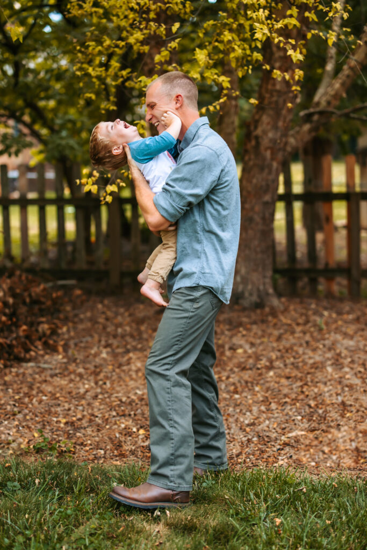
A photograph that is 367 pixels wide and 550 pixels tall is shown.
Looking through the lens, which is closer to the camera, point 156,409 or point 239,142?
point 156,409

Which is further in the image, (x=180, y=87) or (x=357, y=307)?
(x=357, y=307)

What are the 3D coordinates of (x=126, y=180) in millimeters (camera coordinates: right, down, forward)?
(-416, -687, 4004)

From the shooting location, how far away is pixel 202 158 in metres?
2.51

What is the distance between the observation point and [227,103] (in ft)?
18.3

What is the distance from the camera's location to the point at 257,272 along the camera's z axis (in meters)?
5.96

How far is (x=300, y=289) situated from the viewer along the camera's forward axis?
7.48 meters

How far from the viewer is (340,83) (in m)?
5.88

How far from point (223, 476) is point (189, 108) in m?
1.91

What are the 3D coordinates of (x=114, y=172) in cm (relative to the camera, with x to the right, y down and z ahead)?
(-46, -69, 369)

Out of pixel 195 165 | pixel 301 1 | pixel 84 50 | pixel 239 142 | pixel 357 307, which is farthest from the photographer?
pixel 239 142

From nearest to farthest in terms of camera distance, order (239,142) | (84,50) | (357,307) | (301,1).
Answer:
(301,1) < (84,50) < (357,307) < (239,142)

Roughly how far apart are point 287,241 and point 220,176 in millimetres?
4408

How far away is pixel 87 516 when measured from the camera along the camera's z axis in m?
2.48

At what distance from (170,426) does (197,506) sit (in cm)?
44

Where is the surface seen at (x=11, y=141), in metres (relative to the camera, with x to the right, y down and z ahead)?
(-2.27, -1.76, 7.29)

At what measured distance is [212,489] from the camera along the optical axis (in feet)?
9.17

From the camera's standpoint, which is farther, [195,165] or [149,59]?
[149,59]

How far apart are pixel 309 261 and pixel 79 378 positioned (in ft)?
11.4

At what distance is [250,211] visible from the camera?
5.80m

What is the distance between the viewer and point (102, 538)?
7.64 ft

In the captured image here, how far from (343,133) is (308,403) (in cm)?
651

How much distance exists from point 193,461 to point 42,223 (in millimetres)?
5041
